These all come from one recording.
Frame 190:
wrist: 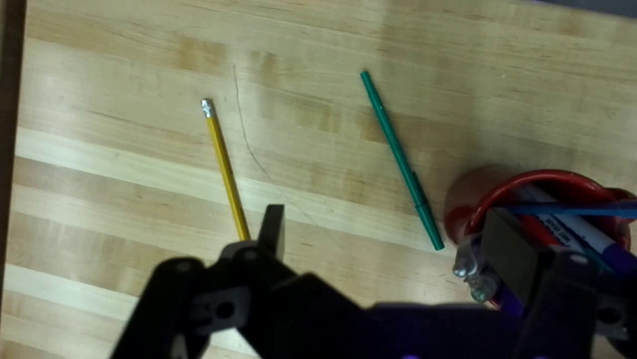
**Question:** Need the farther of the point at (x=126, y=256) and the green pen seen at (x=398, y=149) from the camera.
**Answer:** the point at (x=126, y=256)

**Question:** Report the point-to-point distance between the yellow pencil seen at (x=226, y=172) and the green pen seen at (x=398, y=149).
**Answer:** about 143 mm

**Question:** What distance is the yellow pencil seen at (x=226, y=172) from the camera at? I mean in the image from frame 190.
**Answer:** about 309 mm

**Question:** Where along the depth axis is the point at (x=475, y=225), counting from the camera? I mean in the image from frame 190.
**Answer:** about 213 mm

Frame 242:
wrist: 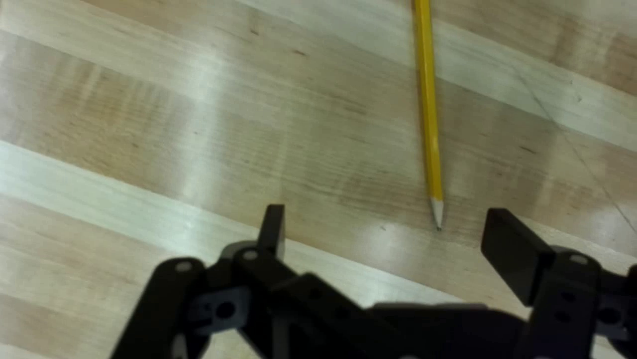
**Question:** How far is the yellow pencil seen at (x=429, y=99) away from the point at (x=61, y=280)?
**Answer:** about 220 mm

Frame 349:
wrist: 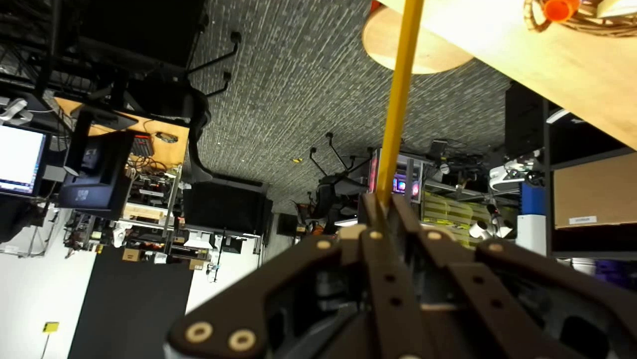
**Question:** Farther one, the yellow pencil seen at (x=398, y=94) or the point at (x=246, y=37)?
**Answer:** the point at (x=246, y=37)

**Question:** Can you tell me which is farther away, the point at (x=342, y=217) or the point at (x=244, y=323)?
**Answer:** the point at (x=342, y=217)

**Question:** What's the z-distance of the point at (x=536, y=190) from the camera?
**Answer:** about 2873 mm

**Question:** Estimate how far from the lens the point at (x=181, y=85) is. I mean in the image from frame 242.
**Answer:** about 189 mm

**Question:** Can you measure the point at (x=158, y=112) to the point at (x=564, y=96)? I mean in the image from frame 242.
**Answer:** about 213 mm

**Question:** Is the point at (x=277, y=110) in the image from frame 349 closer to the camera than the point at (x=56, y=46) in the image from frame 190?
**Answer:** no

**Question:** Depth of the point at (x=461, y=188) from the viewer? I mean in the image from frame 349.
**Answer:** about 4160 mm

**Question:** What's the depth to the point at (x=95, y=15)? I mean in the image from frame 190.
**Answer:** about 307 mm

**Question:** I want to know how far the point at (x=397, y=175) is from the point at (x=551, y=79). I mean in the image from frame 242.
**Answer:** about 94 mm

